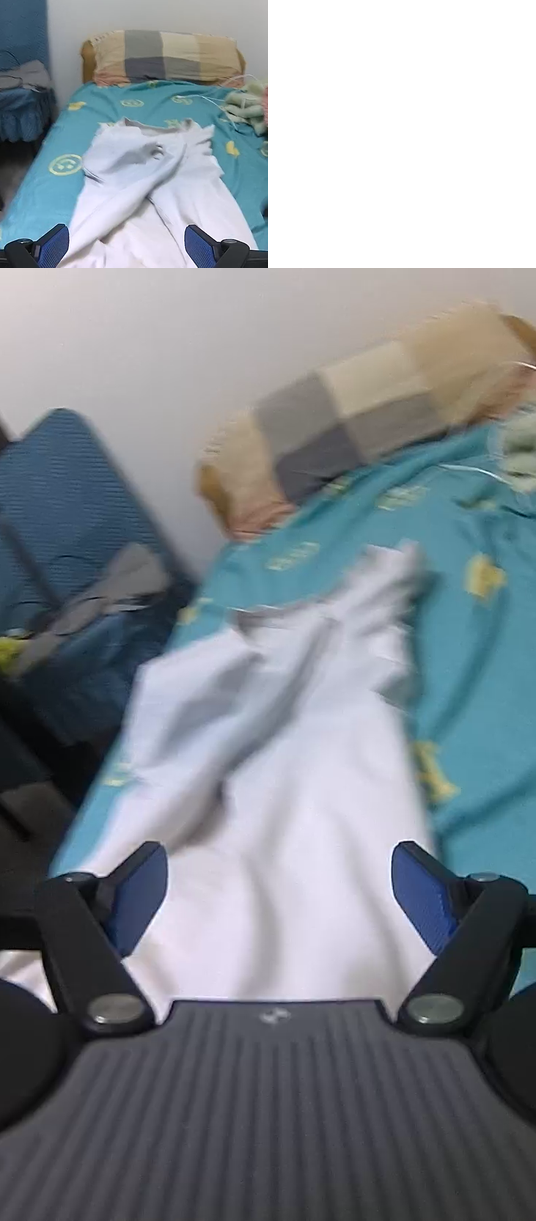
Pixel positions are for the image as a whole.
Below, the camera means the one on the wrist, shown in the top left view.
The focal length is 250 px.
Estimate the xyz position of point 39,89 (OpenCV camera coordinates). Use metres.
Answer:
(-0.406, -0.201, 1.034)

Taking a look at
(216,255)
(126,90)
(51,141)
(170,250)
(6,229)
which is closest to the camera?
(216,255)

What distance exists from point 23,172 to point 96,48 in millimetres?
697

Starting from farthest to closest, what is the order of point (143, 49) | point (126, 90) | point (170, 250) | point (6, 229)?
point (143, 49), point (126, 90), point (6, 229), point (170, 250)

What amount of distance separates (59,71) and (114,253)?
123.7 centimetres

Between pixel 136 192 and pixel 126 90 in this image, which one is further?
pixel 126 90

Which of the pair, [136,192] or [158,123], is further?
[158,123]

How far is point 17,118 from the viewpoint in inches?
39.56

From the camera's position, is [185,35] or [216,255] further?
[185,35]

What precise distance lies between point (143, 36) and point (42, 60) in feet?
1.83

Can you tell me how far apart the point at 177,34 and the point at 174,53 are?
13.1 centimetres

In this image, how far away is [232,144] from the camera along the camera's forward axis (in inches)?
23.08

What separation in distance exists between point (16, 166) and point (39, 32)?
0.72 meters

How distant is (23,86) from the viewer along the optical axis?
0.98 m

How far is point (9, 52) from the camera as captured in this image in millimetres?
1198

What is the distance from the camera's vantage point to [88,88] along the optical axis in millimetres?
1037

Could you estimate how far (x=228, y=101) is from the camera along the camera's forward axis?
34.57 inches

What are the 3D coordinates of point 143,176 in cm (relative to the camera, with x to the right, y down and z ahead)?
(1.7, 7.2, 42.8)

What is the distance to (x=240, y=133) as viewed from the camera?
2.388 feet

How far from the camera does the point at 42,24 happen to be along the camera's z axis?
1.20 m

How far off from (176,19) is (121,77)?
509mm

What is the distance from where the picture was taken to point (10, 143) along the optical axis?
1376 mm

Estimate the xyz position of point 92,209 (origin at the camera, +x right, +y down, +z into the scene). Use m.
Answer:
(-0.062, 0.111, 0.359)
